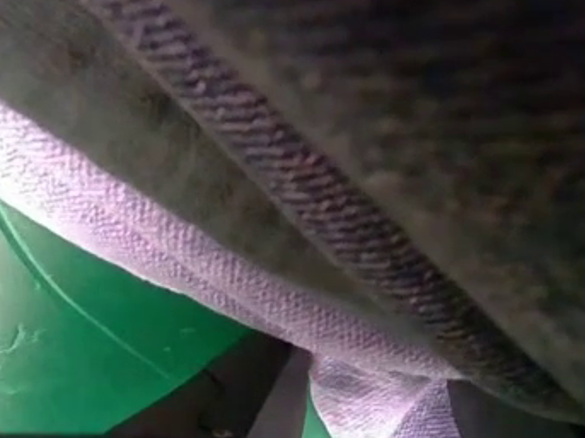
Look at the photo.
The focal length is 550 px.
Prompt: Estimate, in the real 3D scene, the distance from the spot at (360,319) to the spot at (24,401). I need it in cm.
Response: Estimated: 6.1 cm.

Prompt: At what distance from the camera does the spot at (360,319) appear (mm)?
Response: Estimated at 76 mm.

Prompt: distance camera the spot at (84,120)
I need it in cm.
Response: Depth: 7.6 cm.

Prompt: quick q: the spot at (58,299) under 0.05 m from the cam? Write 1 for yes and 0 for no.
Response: 0

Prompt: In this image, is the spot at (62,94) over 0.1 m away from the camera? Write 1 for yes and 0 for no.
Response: 0

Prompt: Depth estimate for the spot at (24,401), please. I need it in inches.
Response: It's about 3.7 in away.

